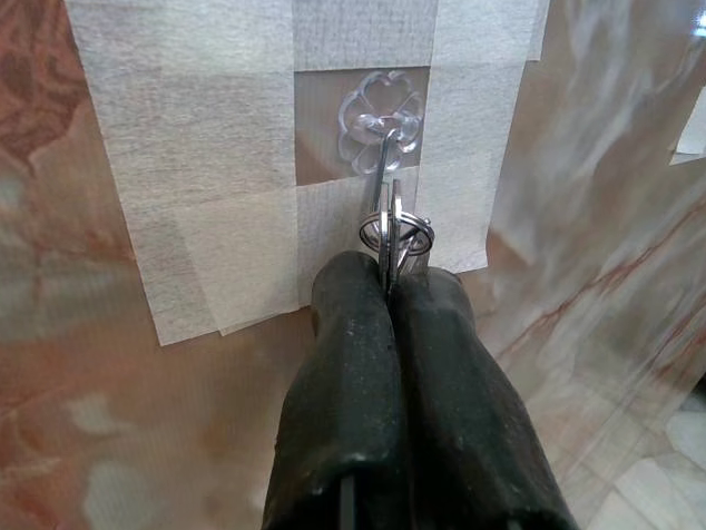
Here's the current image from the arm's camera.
Which one is closer up, the spot at [182, 324] or the spot at [585, 238]?

the spot at [182, 324]

Checking: how far is the spot at [271, 126] from my camera right now?

~92 mm

how far between the spot at [52, 245] and the spot at [271, 126]

~46 mm

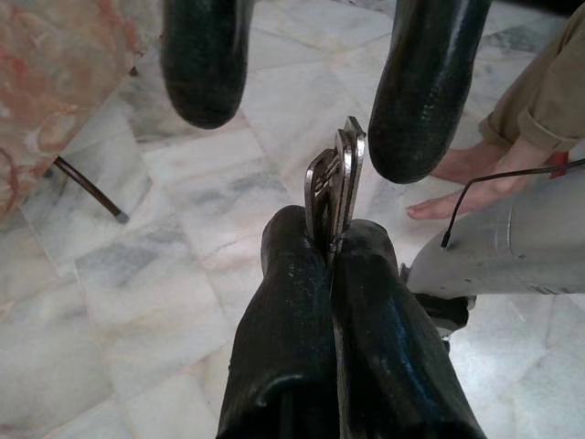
Which one is closer up, the spot at [433, 328] or the spot at [460, 303]?

the spot at [433, 328]

Checking: how far is the spot at [128, 117] from my camera right now?

~1098 mm

how far between the spot at [128, 117] and the spot at [258, 110]

~386 mm

